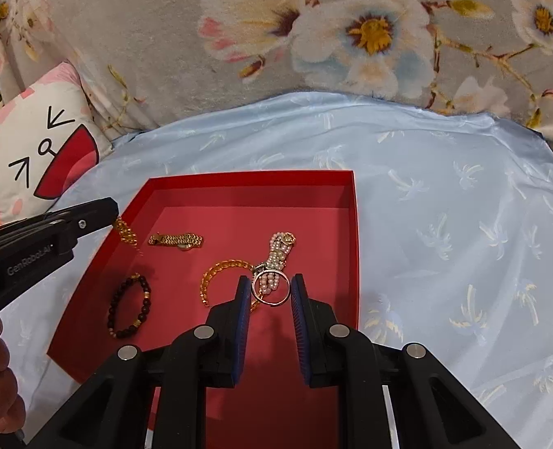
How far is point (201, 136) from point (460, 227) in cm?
39.8

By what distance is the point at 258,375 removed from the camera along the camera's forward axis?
0.163 m

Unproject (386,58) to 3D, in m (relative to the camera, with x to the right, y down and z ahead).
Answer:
(0.167, -0.249, 0.292)

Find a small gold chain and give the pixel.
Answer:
(126, 233)

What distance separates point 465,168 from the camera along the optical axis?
24.5 centimetres

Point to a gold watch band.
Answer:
[175,239]

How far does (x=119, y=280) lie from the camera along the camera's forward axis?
23.5cm

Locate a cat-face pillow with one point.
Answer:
(42,144)

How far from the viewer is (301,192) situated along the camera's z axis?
0.855 feet

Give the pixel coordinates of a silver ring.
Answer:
(270, 288)

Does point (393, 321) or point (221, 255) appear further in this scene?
point (221, 255)

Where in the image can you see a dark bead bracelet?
(130, 305)

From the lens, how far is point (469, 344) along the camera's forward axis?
0.465 ft

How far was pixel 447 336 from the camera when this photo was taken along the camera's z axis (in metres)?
0.153

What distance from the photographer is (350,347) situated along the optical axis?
6.8 centimetres

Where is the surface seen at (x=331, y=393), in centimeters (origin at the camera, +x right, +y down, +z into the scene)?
(3.9, 11.9, 14.7)

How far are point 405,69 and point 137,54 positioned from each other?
46.7 centimetres

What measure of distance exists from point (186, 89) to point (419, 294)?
0.485 meters

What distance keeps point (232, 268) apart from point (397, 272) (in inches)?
5.93

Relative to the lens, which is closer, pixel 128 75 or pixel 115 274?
pixel 115 274

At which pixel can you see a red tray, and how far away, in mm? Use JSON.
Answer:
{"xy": [254, 180], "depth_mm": 262}

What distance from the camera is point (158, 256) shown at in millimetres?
258

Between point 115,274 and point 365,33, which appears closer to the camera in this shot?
point 115,274
